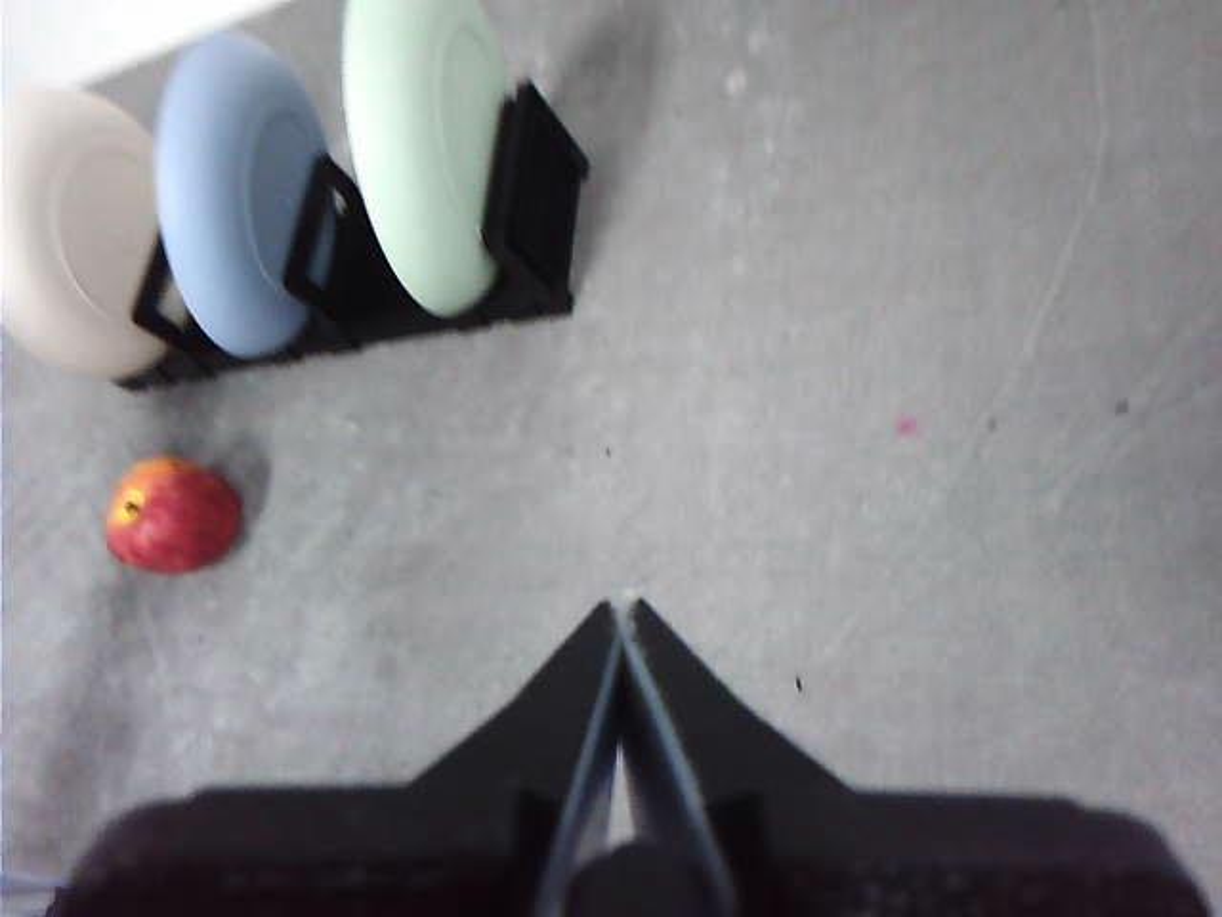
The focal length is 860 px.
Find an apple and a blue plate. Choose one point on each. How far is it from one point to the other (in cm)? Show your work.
Apple: at (176, 514), depth ~ 53.3 cm
Blue plate: at (239, 132), depth ~ 47.8 cm
Difference in the image plane ~ 22.4 cm
Depth difference = 53.3 - 47.8 = 5.5 cm
Distance = sqrt(difference in the image plane**2 + depth difference**2) = sqrt(22.4**2 + 5.5**2) = 23.1 cm
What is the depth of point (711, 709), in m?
0.094
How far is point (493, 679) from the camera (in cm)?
45.8
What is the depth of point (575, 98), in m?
0.598
